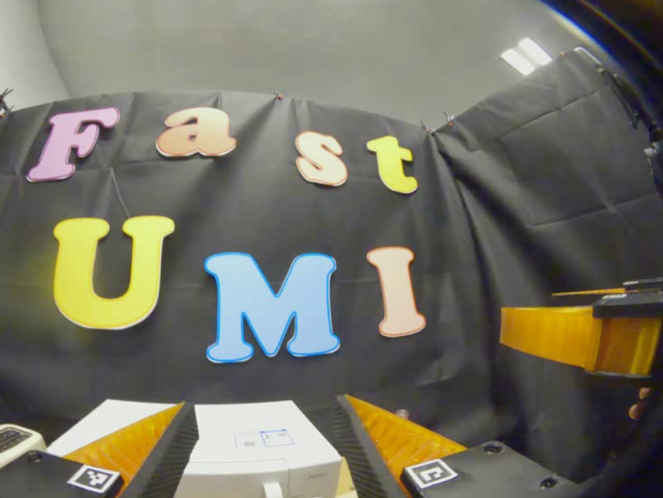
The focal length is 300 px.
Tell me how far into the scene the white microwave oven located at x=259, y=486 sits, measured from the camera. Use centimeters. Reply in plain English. The estimated depth of the white microwave oven located at x=259, y=486 from the camera is 25.9 centimeters.
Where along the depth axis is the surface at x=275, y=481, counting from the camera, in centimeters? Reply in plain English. From where the picture was taken, the surface at x=275, y=481 is about 26.5 centimeters away.
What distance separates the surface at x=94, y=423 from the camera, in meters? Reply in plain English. The estimated depth of the surface at x=94, y=423 from the camera is 0.288 meters.
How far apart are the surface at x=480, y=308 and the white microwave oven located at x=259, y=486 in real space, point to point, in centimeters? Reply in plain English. The vector from the surface at x=480, y=308 to the white microwave oven located at x=259, y=486 has a length of 95.1 centimeters.
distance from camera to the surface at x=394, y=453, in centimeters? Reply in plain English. In this image, the depth of the surface at x=394, y=453 is roughly 8.3 centimeters.
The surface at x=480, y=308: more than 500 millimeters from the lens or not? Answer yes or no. yes
